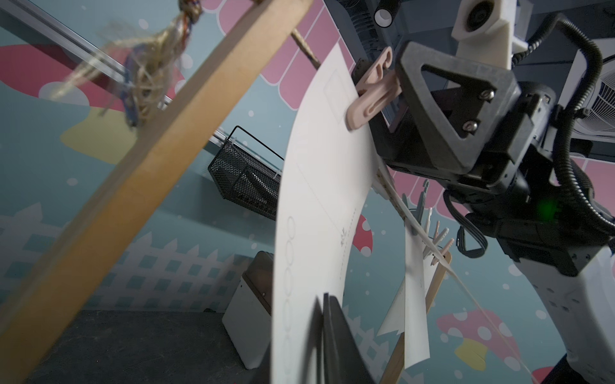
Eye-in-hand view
Query: Please tell me the depth of the pink clothespin located at (372,96) as seen from the camera. Roughly is fine.
Result: Close to 13 cm.
Query: How far away does the spot at (314,179) sit from the point where this was shot? Roughly is fine.
Result: Around 10 cm.
Query: I'd like to know the distance between the spot at (455,323) and the pink clothespin located at (372,96). Roughly is fine.
Result: Estimated: 82 cm.
Query: Is it the case that the spot at (448,324) lies farther from the camera than the spot at (217,353)? Return a boolean.
Result: True
Query: Estimate the real-world distance between the spot at (251,269) and the spot at (519,33). Roughly is fine.
Result: Best guess: 65 cm.
Query: Work out how far the spot at (251,269) is from the camera's viewpoint. Roughly is fine.
Result: About 61 cm from the camera.
Query: In three-dimensional space, how far apart are the spot at (448,324) and the spot at (314,179)? Roughly is fine.
Result: I'd say 84 cm.
